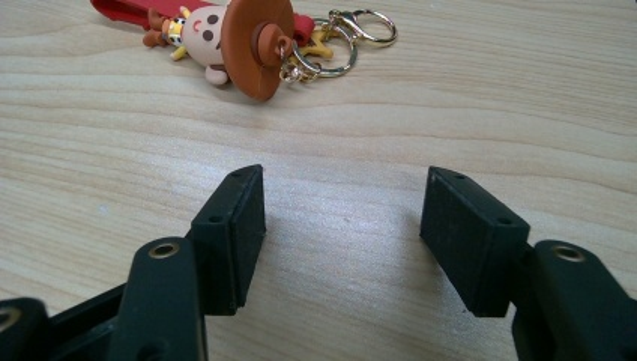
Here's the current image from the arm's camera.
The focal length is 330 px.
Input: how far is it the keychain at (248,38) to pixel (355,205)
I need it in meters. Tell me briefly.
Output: Taking depth into account, the keychain at (248,38) and pixel (355,205) are 0.070 m apart.
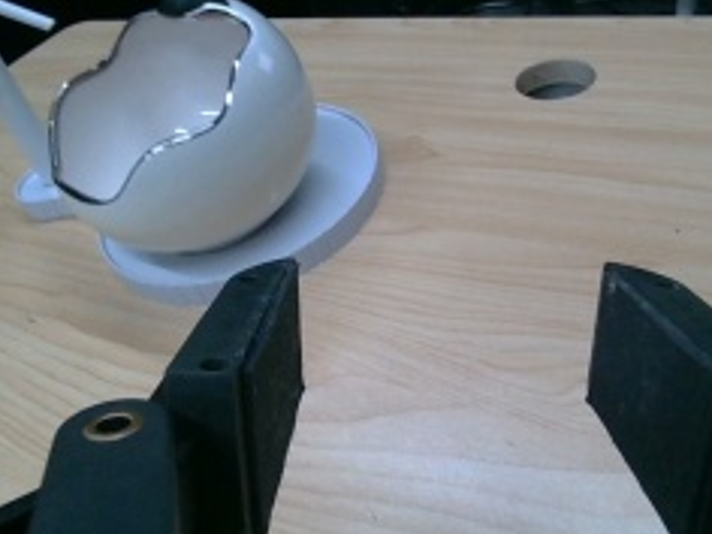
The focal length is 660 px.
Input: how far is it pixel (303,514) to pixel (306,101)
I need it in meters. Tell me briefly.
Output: Taking depth into account, pixel (303,514) and pixel (306,101) are 0.185 m apart.
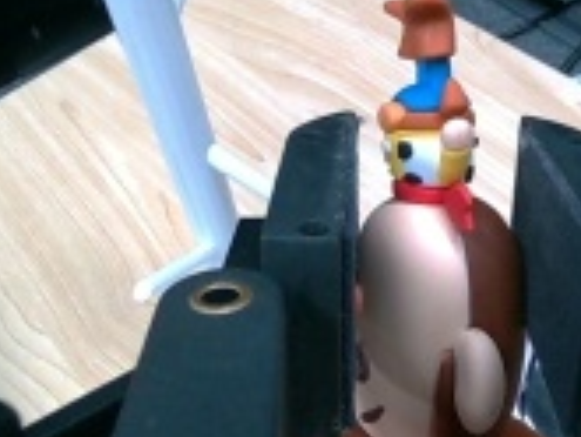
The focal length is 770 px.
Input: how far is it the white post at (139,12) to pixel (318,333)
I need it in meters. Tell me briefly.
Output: Taking depth into account, the white post at (139,12) and pixel (318,333) are 0.170 m apart.
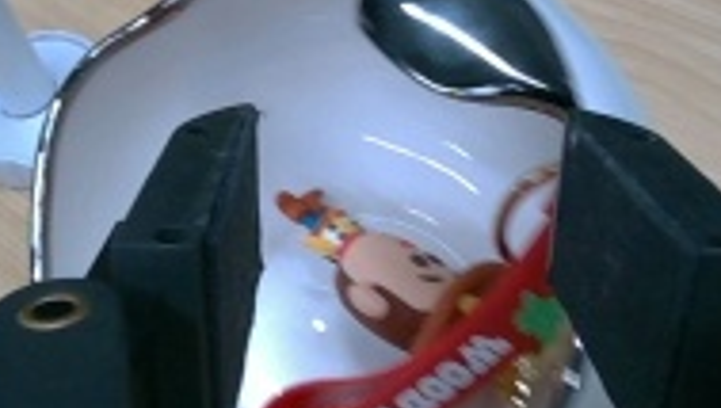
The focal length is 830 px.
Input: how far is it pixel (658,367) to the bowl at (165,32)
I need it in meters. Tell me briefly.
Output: Taking depth into account, pixel (658,367) and the bowl at (165,32) are 0.144 m apart.
